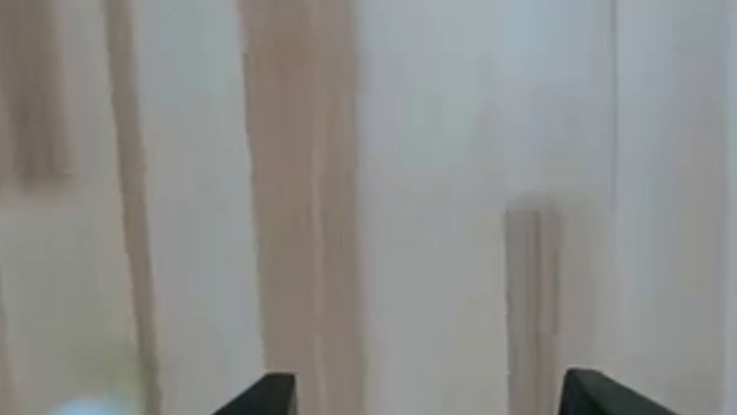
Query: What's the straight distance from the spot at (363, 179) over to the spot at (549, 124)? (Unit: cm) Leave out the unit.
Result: 7
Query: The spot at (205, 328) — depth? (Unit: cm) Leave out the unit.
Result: 29
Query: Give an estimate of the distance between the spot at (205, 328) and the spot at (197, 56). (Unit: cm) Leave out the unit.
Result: 9
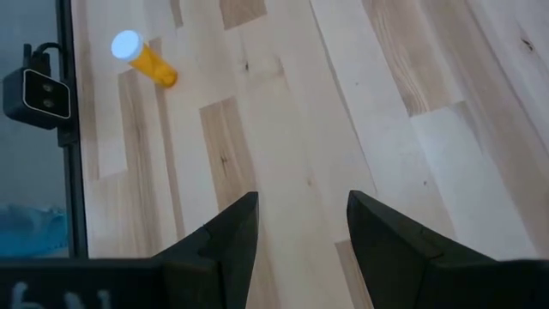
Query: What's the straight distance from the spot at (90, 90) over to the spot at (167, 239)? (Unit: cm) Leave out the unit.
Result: 19
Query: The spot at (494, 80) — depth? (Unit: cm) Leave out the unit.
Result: 22
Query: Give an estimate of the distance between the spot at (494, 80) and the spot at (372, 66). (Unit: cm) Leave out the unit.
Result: 9
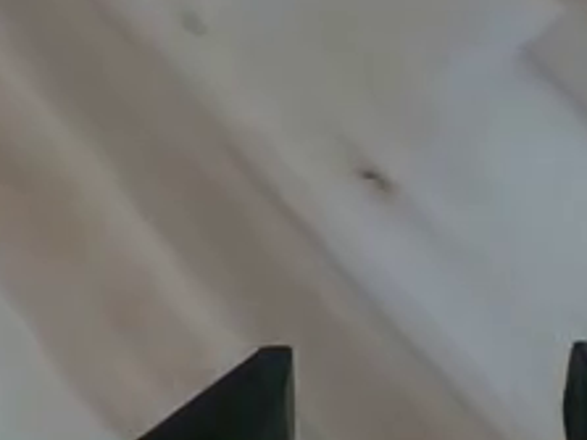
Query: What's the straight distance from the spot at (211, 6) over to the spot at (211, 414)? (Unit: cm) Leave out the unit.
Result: 20
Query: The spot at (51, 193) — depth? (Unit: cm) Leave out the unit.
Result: 26
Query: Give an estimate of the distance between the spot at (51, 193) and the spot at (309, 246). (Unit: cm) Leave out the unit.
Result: 8
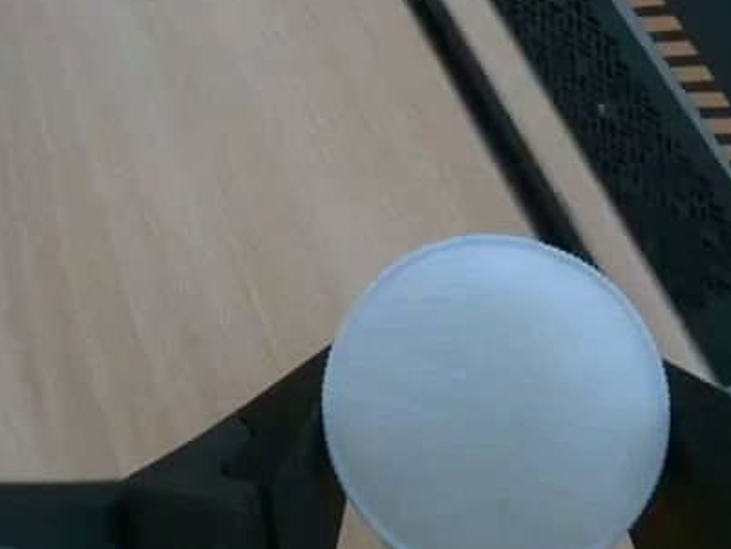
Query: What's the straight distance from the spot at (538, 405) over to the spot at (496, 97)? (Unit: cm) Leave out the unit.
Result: 15
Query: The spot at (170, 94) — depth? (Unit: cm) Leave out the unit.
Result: 17
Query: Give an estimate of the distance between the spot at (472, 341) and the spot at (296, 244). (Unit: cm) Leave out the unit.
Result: 9
